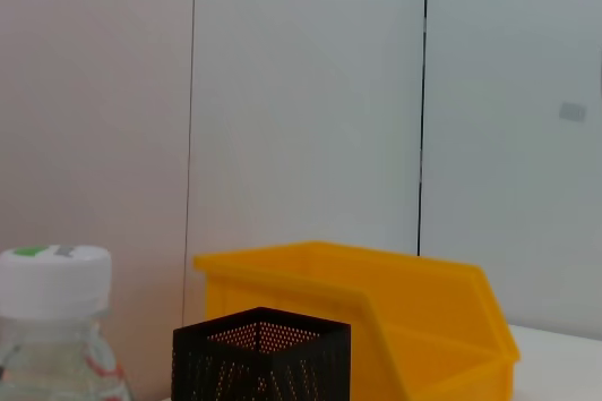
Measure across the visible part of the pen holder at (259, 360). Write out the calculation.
Physical span ≈ 9.6 cm
Opposite edges: (172, 356), (351, 356)
Apparent span = 351 - 172 = 179 px
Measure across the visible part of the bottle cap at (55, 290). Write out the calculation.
Physical span ≈ 2.3 cm
Opposite edges: (55, 245), (55, 320)
Apparent span = 320 - 245 = 75 px
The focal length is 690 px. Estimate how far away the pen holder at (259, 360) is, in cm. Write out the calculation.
Depth = focal length * physical span / apparent span = 690 * 9.6 / 179 = 37.0 cm
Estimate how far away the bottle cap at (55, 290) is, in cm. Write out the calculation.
Depth = focal length * physical span / apparent span = 690 * 2.3 / 75 = 21.2 cm
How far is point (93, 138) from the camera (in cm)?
52.5
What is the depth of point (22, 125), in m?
0.480
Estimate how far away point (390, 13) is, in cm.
86.4
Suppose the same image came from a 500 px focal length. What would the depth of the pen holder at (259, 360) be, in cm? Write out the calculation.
Depth = focal length * physical span / apparent span = 500 * 9.6 / 179 = 26.8 cm
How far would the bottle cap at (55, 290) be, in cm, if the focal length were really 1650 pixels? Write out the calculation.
Depth = focal length * physical span / apparent span = 1650 * 2.3 / 75 = 50.6 cm
